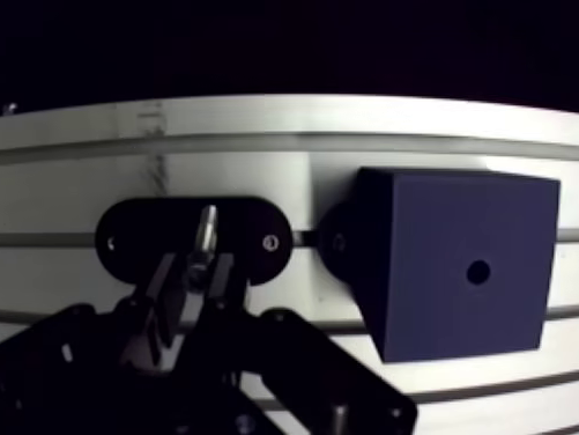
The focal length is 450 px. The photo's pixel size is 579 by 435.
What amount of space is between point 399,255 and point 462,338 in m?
0.047

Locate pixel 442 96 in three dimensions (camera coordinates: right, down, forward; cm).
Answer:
(8.2, -6.5, 22.2)

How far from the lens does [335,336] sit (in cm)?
24.0

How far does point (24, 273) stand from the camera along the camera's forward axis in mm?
230

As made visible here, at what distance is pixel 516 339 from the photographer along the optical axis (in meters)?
0.166

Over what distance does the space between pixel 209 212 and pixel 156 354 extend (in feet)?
0.272

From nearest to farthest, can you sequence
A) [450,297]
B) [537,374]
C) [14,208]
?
1. [450,297]
2. [14,208]
3. [537,374]

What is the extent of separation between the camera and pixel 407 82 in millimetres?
221

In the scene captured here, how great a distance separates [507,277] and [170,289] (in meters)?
0.131

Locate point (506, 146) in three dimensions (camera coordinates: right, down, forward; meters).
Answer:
(0.123, -0.041, 0.227)

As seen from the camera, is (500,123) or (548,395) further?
(548,395)

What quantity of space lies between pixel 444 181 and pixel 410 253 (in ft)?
0.098

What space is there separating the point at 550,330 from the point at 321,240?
0.164 metres

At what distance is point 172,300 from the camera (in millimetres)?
155

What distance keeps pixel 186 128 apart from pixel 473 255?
0.489ft

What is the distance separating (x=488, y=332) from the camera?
166mm

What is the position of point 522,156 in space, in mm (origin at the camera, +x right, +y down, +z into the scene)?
(133, -35, 226)

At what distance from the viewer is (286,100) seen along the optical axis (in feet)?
0.717

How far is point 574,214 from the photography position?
0.230 m

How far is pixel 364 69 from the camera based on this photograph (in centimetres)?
22.0

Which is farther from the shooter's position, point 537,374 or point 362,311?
point 537,374

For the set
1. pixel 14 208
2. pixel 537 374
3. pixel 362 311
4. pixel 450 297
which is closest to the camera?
pixel 450 297

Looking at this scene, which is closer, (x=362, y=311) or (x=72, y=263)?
(x=362, y=311)
